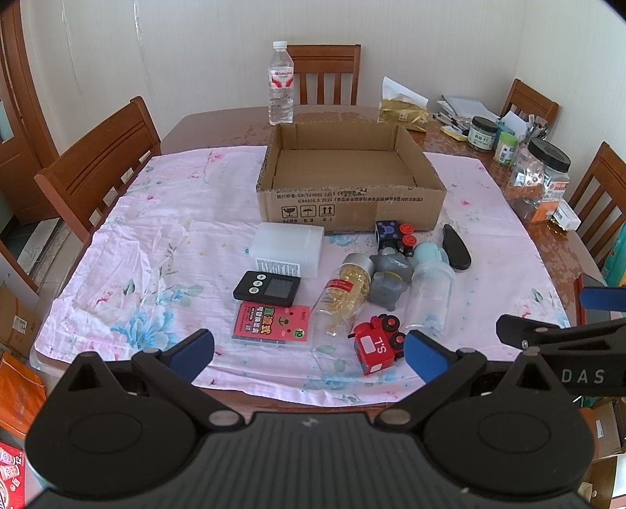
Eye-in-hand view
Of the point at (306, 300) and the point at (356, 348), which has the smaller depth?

the point at (356, 348)

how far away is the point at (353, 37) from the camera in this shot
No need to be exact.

roughly 108 centimeters

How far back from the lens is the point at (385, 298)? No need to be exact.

roughly 32 centimeters

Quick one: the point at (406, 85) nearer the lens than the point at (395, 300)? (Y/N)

N

